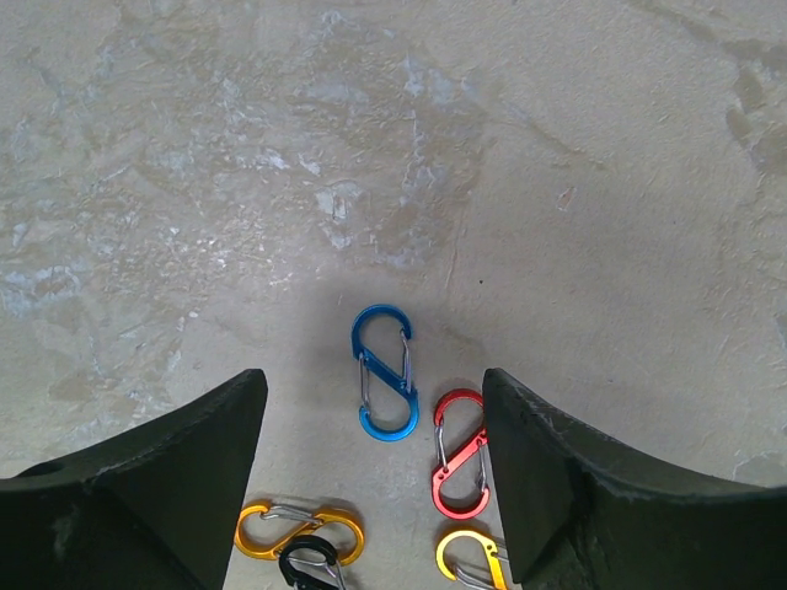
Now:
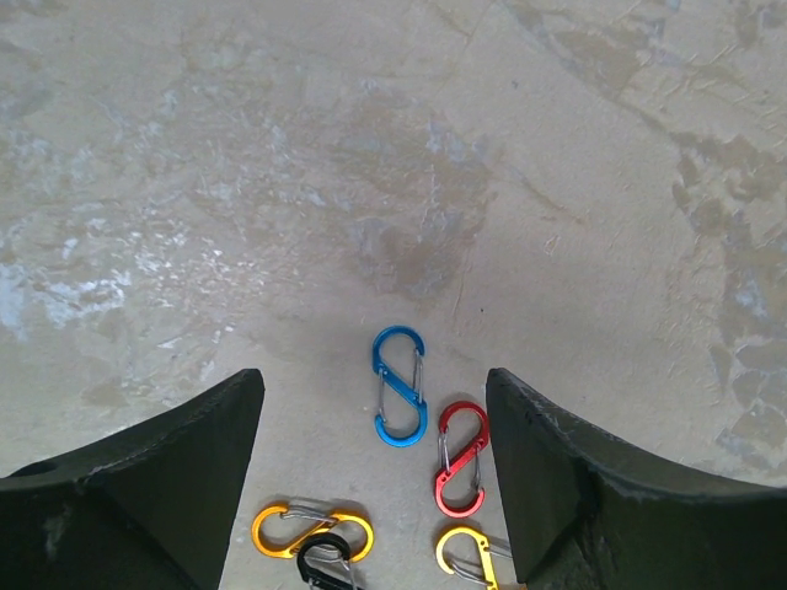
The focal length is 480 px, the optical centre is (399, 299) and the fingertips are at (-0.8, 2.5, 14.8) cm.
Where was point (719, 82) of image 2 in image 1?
out of view
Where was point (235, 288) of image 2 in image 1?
[196, 269]
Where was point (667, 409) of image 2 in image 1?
[718, 393]
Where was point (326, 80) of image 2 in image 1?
[281, 18]
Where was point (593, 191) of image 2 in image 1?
[618, 127]
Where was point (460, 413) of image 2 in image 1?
[459, 402]
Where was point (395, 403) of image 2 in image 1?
[382, 393]
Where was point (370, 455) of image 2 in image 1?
[358, 450]
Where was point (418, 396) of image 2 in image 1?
[407, 384]
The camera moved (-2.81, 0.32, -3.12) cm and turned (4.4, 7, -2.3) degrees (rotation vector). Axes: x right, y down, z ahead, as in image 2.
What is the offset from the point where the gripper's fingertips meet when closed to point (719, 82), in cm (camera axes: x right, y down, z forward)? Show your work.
Match in image 1: out of view, so can't triangulate
Estimated depth ≈ 22.4 cm
Right of the camera ≈ 15.2 cm
Down from the camera ≈ -10.2 cm
Offset = (right, down, depth) - fingertips = (15.2, -10.2, 22.4) - (-0.8, 2.5, 14.8) = (16.0, -12.7, 7.6) cm
Between the fingers? no
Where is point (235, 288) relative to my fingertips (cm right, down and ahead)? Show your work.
Match in image 1: (196, 269)
Lens distortion: small
Without the rotation = (196, 269) rotated by (-4.4, -7, 2.3) degrees = (124, 295)
Shift in x = 124 - 235 = -111 px
Pixels from centre = 124 - 399 = -275 px
Depth = (focal length * move right - pixels from centre * move ahead) / shift = (480 * (-2.81) - (-275) * (-3.12)) / (-111) = (-1348.8 - 858) / (-111) = -2206.8 / (-111) = 19.9 cm
Right of the camera = (x - centre x) * depth / focal length = (235 - 399) * 19.9 / 480 = -6.8 cm
Down from the camera = (y - centre y) * depth / focal length = (288 - 299) * 19.9 / 480 = -0.5 cm
Offset = (right, down, depth) - fingertips = (-6.8, -0.5, 19.9) - (-0.8, 2.5, 14.8) = (-6.0, -3.0, 5.1) cm
Between the fingers? no
